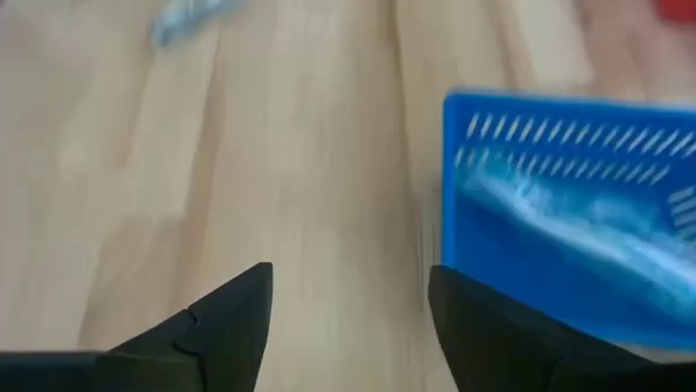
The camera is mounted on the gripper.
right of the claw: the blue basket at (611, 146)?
Yes

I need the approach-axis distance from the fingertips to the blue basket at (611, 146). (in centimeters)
10.5 cm from the fingertips.

